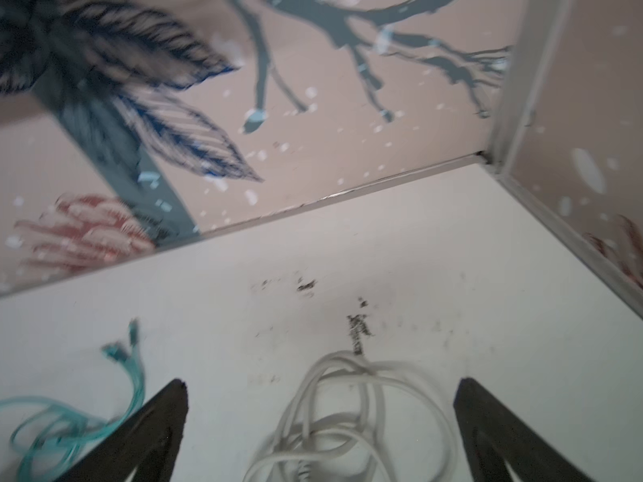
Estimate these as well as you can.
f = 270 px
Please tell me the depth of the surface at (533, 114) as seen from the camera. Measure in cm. Depth: 42.2 centimeters.
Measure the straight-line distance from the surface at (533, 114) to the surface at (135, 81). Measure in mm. approx 579 millimeters
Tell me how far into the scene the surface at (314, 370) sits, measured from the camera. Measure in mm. The surface at (314, 370) sits about 299 millimeters away.
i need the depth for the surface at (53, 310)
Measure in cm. Looks like 42.3 centimeters.
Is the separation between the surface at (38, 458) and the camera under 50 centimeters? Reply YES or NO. YES.
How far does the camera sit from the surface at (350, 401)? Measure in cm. It's about 27.8 centimeters away.
